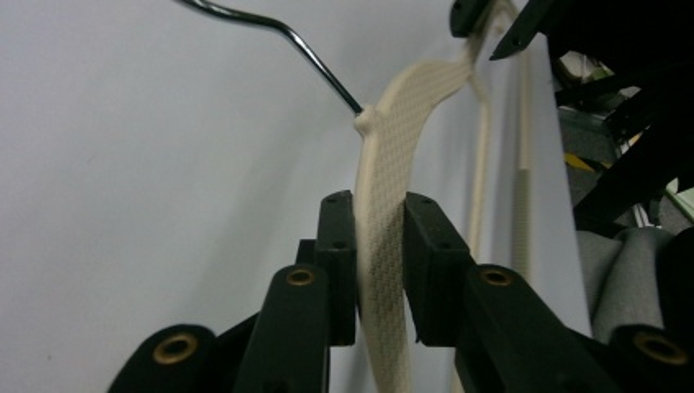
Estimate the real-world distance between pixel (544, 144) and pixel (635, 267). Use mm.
~119 mm
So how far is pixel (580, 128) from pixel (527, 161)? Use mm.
The distance is about 1203 mm.
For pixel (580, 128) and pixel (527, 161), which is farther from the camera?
Pixel (580, 128), I'd say.
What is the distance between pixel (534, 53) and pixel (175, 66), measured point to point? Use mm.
Close to 265 mm.
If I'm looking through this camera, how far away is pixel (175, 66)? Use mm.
Approximately 210 mm.
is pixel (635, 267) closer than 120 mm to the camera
No.
